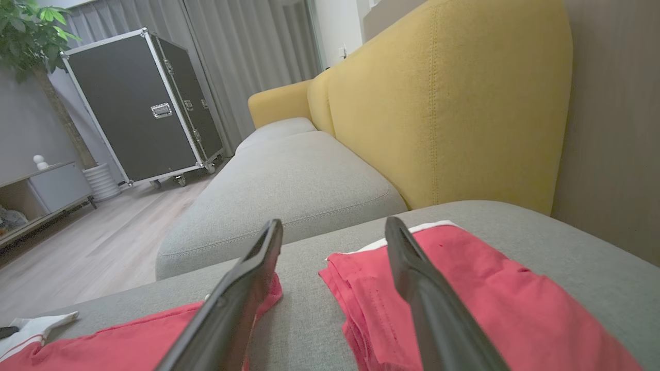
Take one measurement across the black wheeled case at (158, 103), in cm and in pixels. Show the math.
Physical size ≈ 106.0 cm
Edges: (100, 130), (199, 85)
Apparent size = √((199 - 100)² + (130 - 85)²) = 109 px
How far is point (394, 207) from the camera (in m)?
0.542
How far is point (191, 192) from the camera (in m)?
2.128
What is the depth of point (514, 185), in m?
0.487
